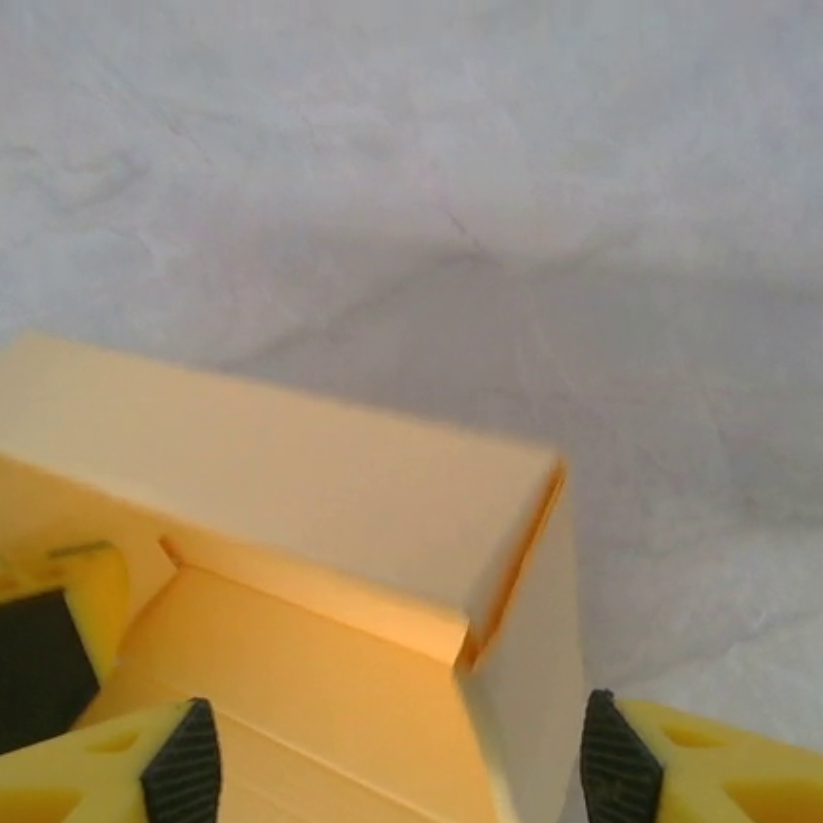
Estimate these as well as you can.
Question: Which way and how far, horizontally and vertically, to line the fingers up with the paper box at (348,574) (centimetres)?
Answer: left by 0.8, then up by 0.3

Question: Along the tool's pointing axis, how far past the tip is the paper box at (348,574) (centimetres)? Number only.
Answer: 3.1

